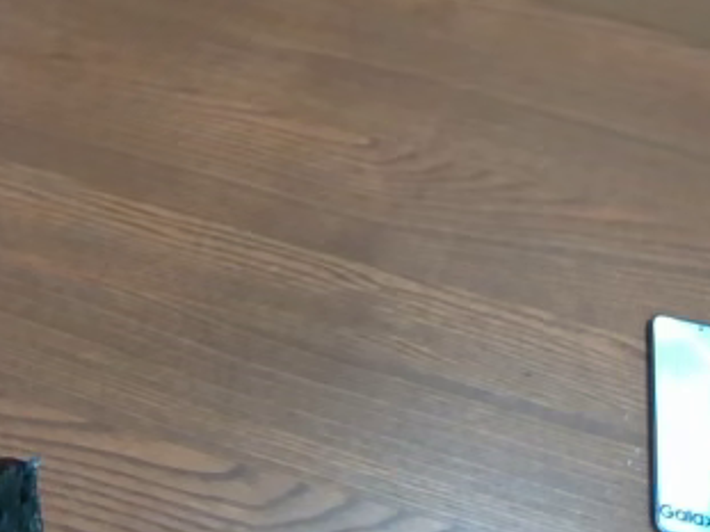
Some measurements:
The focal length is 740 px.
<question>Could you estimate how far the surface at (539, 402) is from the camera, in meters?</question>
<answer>0.490 m</answer>
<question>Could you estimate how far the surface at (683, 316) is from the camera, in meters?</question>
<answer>0.539 m</answer>
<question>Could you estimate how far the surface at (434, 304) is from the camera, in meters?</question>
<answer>0.524 m</answer>
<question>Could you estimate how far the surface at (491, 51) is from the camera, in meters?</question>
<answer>0.680 m</answer>
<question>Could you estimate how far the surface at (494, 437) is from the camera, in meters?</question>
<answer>0.475 m</answer>
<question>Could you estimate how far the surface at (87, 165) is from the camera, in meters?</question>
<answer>0.562 m</answer>
